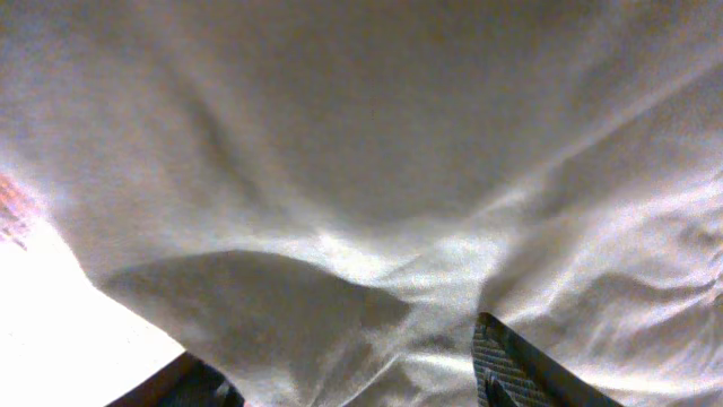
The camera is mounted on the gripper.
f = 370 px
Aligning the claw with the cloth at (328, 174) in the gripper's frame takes 1 cm to the left and 4 cm up.
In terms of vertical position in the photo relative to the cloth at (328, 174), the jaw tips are further down.
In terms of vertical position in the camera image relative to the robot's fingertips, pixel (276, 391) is further down.
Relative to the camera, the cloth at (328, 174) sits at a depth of 8 cm.
